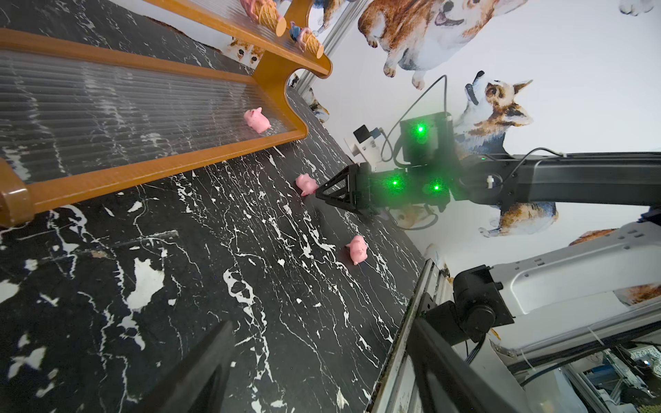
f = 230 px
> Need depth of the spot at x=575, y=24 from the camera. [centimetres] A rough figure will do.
It's 52 centimetres away.
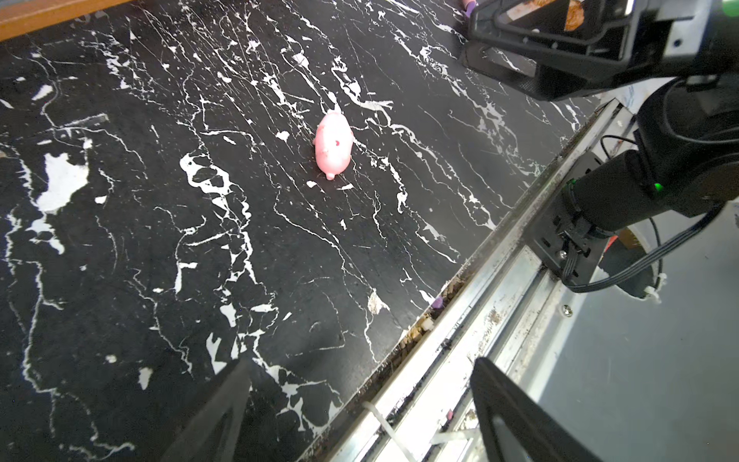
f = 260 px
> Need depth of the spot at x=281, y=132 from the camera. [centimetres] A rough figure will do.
It's 23 centimetres away.
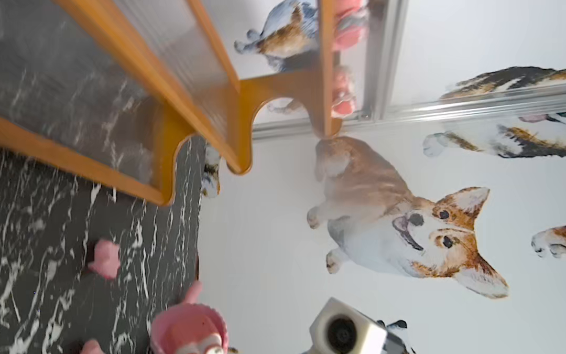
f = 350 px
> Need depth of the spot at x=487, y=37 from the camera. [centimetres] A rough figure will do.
It's 76 centimetres away.
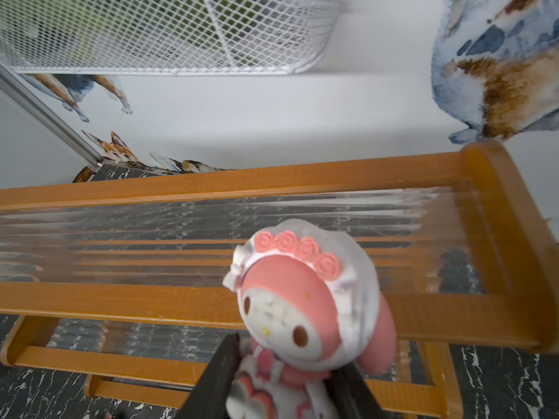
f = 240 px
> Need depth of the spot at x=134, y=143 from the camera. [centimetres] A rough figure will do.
It's 62 centimetres away.
